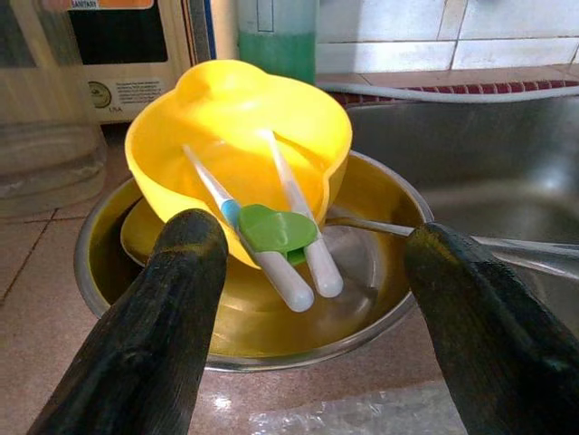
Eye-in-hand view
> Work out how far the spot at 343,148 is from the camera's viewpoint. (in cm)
Approximately 17.8cm.
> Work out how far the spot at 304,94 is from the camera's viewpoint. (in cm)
Approximately 21.5cm.
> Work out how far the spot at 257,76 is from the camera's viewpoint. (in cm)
Approximately 22.1cm.
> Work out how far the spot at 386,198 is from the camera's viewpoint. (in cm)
Approximately 20.6cm.
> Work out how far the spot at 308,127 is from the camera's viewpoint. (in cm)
Approximately 21.9cm.
